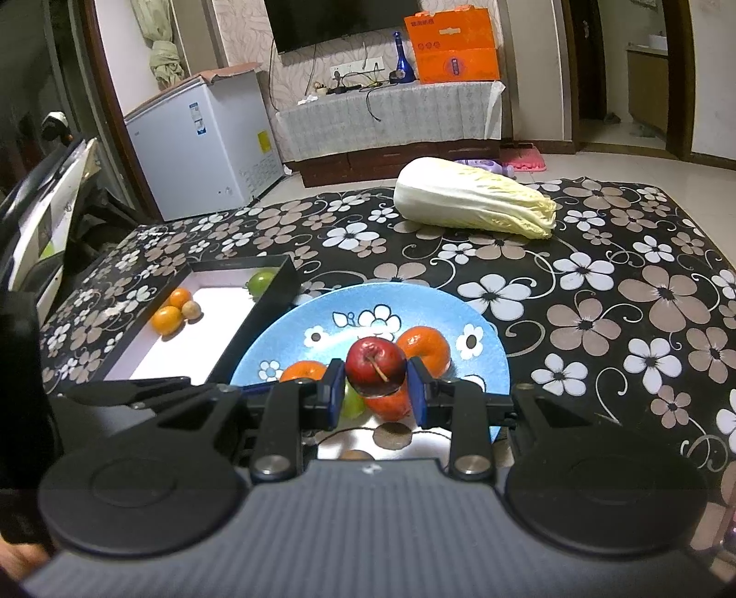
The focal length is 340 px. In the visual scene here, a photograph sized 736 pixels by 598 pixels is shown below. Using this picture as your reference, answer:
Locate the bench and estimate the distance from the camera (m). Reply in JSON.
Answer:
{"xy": [598, 285], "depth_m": 0.292}

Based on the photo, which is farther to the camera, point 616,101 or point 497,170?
point 616,101

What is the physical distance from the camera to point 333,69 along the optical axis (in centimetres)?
186.7

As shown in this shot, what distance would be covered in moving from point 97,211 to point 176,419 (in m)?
1.557

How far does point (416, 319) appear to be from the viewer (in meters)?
0.292

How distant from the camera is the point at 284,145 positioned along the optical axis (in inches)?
89.17

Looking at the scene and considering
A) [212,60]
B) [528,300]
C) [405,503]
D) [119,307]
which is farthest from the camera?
[212,60]

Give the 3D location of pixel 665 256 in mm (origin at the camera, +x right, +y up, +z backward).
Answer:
(347, 31, -295)

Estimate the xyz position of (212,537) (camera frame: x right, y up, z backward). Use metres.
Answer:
(-0.023, -0.037, -0.035)

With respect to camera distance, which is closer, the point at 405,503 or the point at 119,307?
the point at 405,503

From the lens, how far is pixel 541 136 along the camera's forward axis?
1812 millimetres

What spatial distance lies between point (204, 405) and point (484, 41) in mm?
1730

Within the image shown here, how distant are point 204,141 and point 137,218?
633 millimetres

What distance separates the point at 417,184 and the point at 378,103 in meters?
1.421

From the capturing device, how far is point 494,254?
0.369m

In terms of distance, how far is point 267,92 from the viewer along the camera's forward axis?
6.619 ft

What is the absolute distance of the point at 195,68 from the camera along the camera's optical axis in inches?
75.05

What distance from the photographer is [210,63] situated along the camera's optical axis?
6.162 feet
